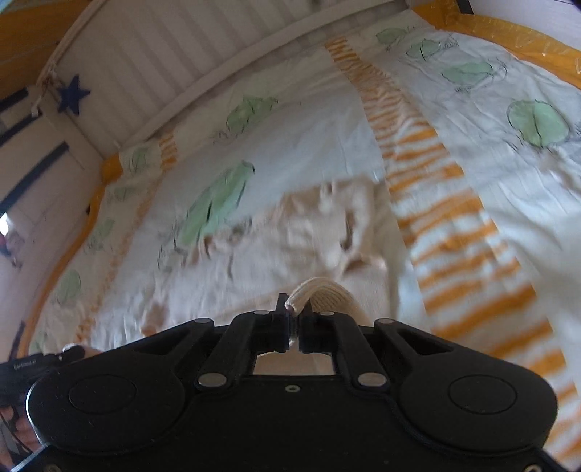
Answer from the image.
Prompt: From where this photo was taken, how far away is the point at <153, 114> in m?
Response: Around 1.122 metres.

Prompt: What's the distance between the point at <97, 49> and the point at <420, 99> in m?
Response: Close to 1.433 metres.

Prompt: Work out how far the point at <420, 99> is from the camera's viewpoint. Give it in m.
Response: The camera is 0.427 metres from the point at <420, 99>.

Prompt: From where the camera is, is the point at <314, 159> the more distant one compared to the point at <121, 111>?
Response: No.

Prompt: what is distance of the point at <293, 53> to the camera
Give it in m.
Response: It's roughly 0.969 metres from the lens.

